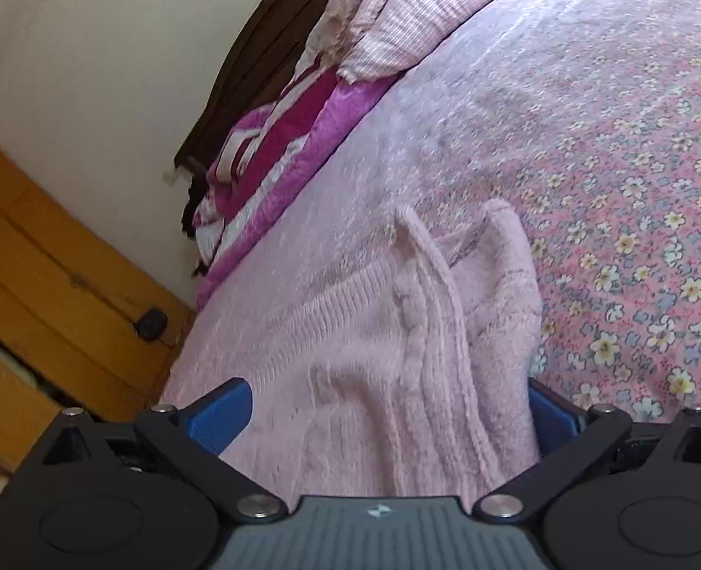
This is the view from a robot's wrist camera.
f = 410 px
- closest between pixel (692, 184) and pixel (70, 35): pixel (692, 184)
- depth order pixel (51, 146) vs pixel (316, 173) - farther: pixel (51, 146)
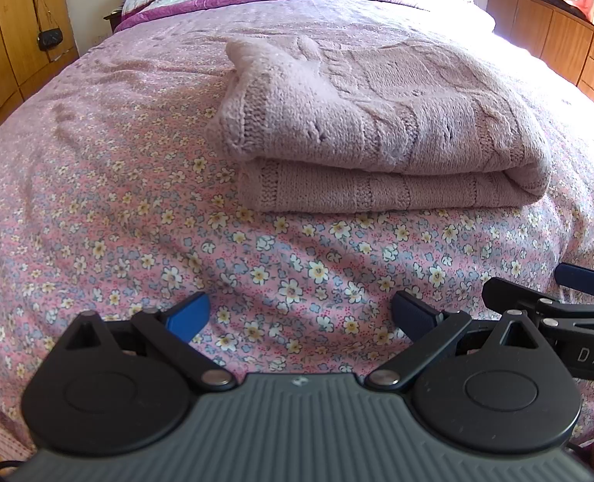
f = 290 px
- closest between pixel (317, 247) and pixel (155, 416): pixel (155, 416)
- depth order pixel (193, 76) vs pixel (347, 169) - farther: pixel (193, 76)
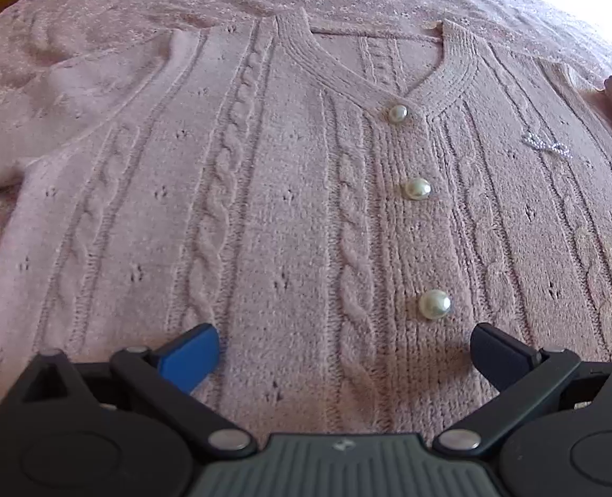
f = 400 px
- closest between pixel (351, 380) and pixel (535, 37): pixel (351, 380)
- depth order pixel (518, 321) vs pixel (34, 118) - farther: pixel (34, 118)
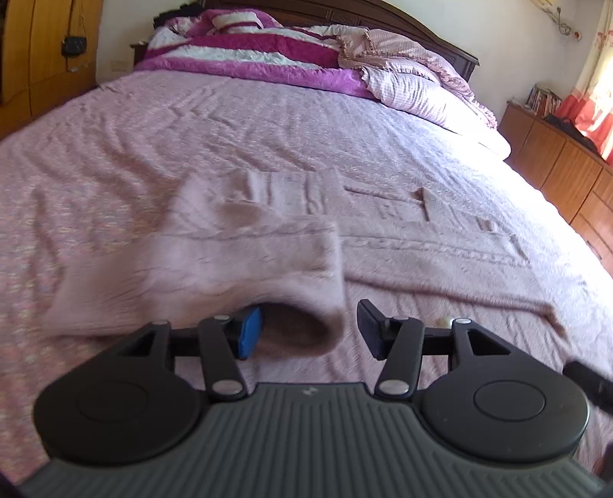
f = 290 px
- closest between pixel (433, 259) and pixel (295, 17): pixel (433, 259)
- depth order pixel (154, 144) vs pixel (538, 196) - farther: pixel (538, 196)
